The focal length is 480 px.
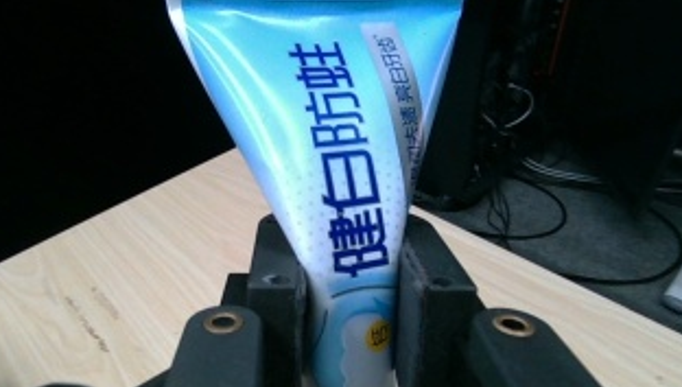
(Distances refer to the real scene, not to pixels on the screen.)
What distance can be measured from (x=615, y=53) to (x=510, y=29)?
0.31 m

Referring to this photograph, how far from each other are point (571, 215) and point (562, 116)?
0.36 meters

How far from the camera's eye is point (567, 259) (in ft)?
4.78

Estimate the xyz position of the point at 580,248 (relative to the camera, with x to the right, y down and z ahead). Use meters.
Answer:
(0.711, 0.165, 1.488)

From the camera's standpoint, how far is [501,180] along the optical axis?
5.764 feet

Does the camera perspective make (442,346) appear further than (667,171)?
No

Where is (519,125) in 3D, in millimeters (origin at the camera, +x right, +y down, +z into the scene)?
(601, -229, 1695)

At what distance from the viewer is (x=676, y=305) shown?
1271 mm

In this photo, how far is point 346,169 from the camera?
0.273 feet

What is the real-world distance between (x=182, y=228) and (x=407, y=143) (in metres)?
0.47

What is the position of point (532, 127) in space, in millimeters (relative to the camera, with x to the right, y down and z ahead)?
(673, -231, 1769)

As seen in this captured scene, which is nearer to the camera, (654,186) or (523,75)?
(654,186)

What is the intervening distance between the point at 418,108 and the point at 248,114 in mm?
31

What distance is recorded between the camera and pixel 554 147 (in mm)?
1847

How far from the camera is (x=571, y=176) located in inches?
68.21

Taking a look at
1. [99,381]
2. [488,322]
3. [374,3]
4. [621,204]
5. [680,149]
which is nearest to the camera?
[488,322]

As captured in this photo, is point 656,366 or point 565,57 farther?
point 565,57

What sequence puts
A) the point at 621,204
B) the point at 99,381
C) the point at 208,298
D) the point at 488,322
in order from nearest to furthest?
the point at 488,322, the point at 99,381, the point at 208,298, the point at 621,204

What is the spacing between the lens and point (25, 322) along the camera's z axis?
410 mm

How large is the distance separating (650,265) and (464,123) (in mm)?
656

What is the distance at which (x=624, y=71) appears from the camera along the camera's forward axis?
1.40m

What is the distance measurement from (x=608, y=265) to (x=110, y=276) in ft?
4.58

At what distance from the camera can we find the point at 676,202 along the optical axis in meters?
1.64
